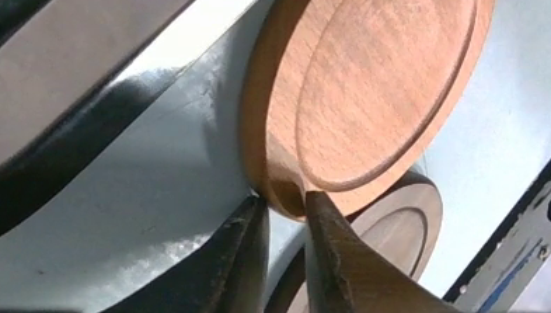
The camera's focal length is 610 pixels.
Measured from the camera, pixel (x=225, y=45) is 0.117 metres away.
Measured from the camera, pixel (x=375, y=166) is 0.168 metres away.
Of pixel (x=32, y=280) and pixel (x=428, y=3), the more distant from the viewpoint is pixel (x=428, y=3).
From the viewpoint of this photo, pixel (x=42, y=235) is 0.109 metres away.
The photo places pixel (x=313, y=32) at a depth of 0.122 metres.
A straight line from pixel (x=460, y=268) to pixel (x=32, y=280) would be 0.245 metres long.
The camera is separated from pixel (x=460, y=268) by 0.311 metres.
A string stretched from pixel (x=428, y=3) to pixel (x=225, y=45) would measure 0.057 metres.
